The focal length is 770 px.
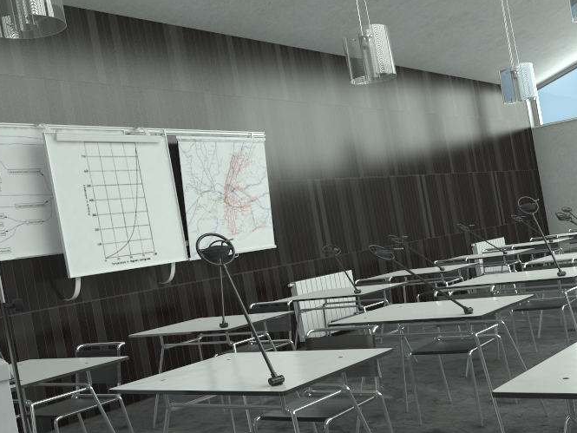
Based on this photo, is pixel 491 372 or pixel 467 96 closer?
pixel 491 372

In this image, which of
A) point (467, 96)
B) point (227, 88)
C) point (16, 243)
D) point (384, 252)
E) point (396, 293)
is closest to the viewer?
point (384, 252)

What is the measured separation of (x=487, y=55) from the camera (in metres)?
11.5

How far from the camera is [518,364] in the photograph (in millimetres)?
5520

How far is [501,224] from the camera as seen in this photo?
12.3 meters

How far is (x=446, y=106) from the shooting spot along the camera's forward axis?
11445mm

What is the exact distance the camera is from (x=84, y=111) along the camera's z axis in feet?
20.6

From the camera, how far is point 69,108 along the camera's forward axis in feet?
20.3

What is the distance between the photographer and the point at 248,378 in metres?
2.78

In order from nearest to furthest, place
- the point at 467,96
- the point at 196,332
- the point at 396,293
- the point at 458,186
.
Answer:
the point at 196,332
the point at 396,293
the point at 458,186
the point at 467,96

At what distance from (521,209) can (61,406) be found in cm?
313

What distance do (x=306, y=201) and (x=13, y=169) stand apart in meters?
3.51

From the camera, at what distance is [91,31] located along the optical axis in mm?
6503

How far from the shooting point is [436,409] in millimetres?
4566

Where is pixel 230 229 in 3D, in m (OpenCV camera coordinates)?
(-0.54, 0.12, 7.24)

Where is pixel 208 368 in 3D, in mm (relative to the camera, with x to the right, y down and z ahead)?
(-330, 627, 3166)

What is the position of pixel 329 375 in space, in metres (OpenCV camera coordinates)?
(0.14, 0.55, 2.64)

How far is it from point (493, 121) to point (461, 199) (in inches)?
82.6

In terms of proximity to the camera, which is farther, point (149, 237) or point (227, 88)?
point (227, 88)

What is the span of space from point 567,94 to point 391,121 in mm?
5330

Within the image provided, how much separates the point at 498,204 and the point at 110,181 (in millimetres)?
7899

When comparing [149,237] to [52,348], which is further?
[149,237]

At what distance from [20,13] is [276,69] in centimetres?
515
